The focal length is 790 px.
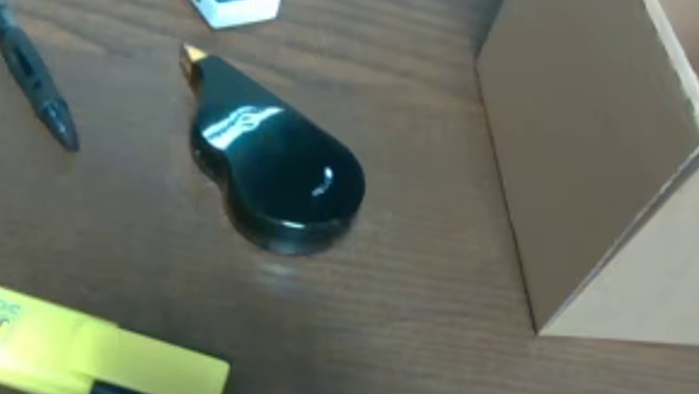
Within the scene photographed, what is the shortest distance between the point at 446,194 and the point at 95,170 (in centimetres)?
12.6

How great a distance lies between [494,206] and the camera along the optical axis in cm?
29.8

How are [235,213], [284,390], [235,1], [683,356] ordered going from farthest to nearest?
[235,1] → [683,356] → [235,213] → [284,390]

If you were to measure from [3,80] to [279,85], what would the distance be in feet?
0.333

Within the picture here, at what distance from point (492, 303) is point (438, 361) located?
0.032 m

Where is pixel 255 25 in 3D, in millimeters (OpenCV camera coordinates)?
(-40, -72, 328)

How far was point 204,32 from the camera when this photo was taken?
0.317m

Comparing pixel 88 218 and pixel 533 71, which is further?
pixel 533 71

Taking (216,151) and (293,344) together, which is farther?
(216,151)

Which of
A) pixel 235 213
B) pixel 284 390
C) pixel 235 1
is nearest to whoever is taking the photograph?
pixel 284 390

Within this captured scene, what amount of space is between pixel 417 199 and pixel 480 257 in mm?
31

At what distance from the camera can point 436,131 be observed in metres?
0.315

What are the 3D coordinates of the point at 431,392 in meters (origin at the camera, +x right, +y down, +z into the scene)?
(0.025, 0.060, 0.243)

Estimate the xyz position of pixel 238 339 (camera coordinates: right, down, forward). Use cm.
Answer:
(-3.4, 4.3, 23.8)

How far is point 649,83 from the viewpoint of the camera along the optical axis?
0.217 m

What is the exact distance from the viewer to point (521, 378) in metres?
0.254

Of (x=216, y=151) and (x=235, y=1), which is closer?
(x=216, y=151)

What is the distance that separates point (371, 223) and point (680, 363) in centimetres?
11.7

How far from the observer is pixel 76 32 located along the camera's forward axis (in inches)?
11.77

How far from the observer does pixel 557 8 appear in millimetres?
275

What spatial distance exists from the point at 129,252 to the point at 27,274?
31 mm

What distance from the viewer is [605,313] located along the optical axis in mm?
256

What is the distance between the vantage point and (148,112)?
0.284m
